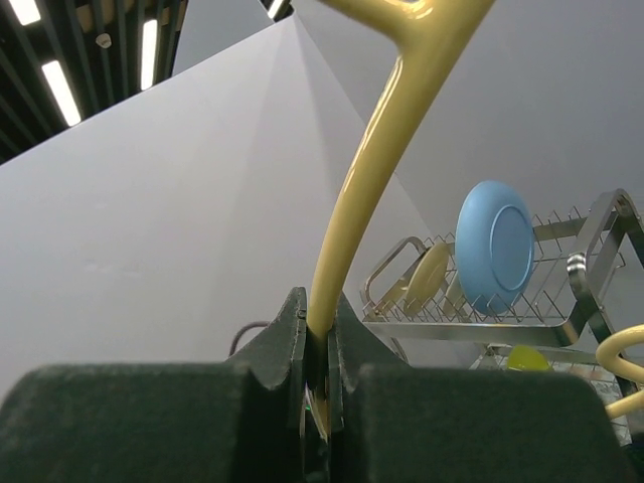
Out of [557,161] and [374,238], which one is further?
[374,238]

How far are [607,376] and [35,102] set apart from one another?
11.775 ft

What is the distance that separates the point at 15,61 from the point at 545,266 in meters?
3.040

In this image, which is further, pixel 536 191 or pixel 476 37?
pixel 536 191

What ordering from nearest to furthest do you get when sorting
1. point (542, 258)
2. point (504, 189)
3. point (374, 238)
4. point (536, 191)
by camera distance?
point (504, 189)
point (542, 258)
point (536, 191)
point (374, 238)

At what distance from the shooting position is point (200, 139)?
79.6 cm

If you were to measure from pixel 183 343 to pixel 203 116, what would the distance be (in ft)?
1.491

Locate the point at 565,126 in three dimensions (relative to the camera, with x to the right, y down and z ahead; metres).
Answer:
(0.385, -0.190, 0.621)

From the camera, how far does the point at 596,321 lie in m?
0.436

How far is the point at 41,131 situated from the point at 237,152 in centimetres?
332.1

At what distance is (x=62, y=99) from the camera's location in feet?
9.886

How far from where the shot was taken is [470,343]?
105.4 centimetres

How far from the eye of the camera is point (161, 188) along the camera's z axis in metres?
0.762

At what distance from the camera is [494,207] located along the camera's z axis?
0.532 m

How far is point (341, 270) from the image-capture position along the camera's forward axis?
88 mm

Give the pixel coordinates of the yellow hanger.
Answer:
[372,151]

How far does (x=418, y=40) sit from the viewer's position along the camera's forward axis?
0.214ft

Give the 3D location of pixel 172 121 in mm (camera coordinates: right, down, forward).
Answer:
(-295, -246, 775)
